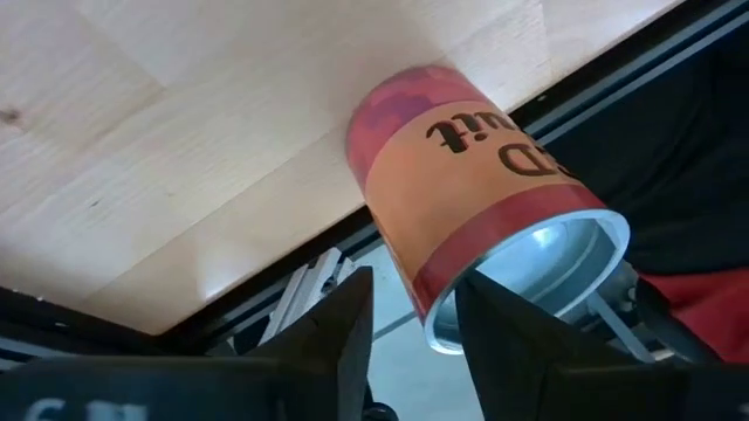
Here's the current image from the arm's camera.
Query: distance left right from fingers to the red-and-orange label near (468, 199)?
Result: 1.3 cm right.
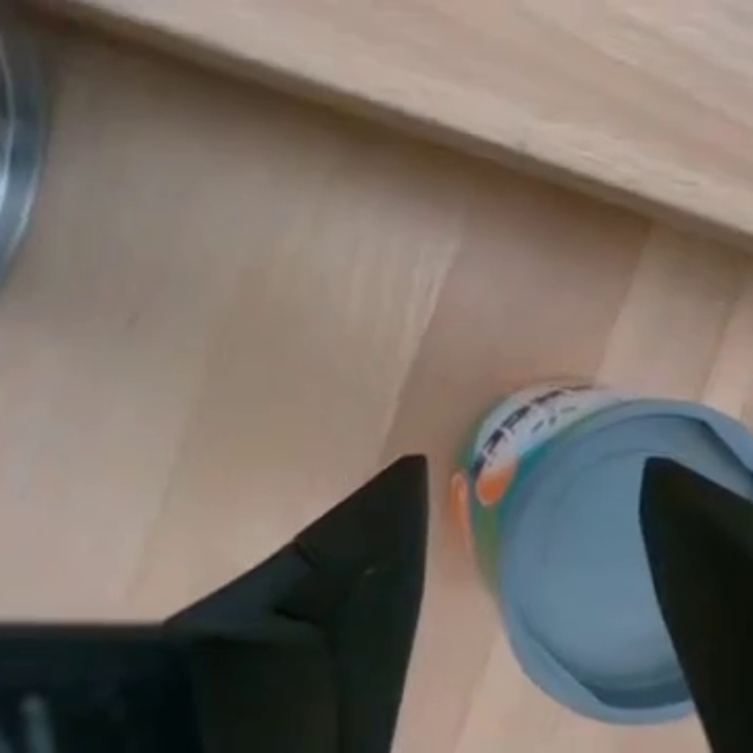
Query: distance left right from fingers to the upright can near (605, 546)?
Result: 1.6 cm right.
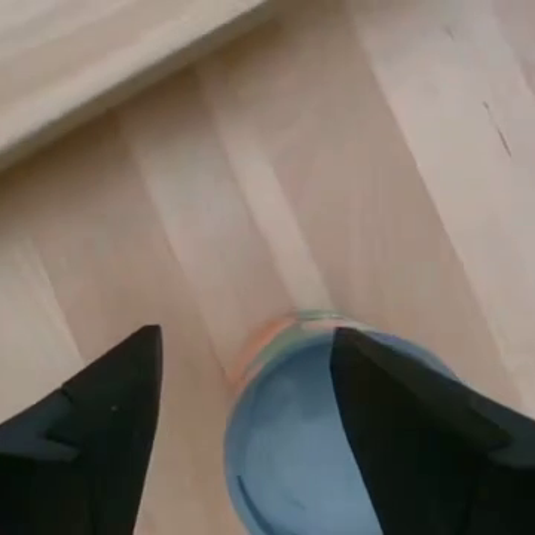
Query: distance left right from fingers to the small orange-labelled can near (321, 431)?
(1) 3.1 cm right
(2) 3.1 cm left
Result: 1
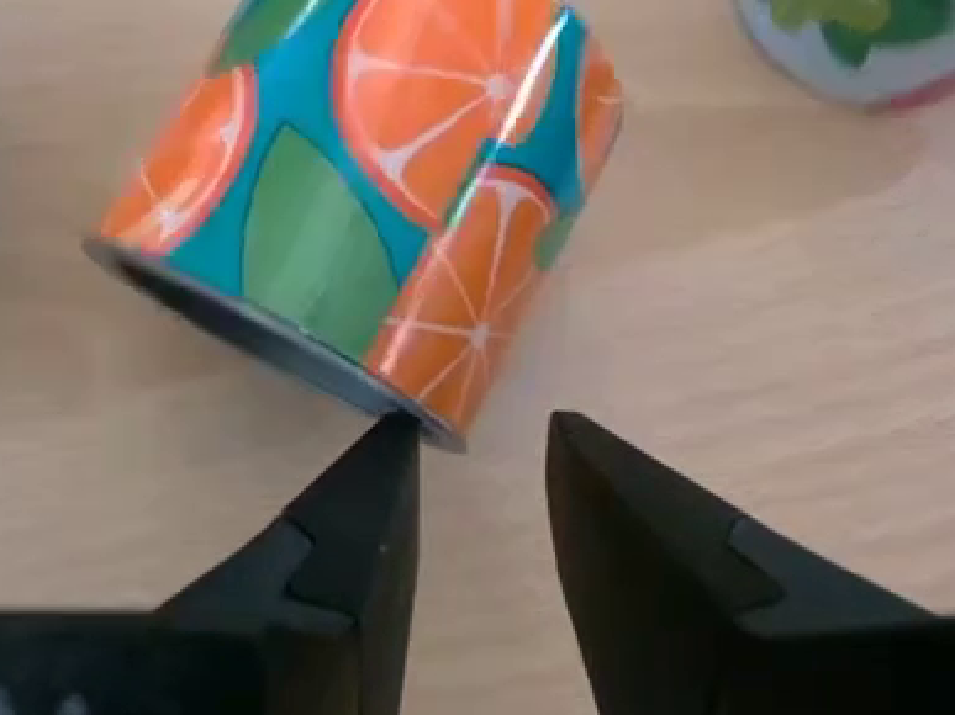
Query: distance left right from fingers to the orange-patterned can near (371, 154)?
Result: 1.6 cm left.
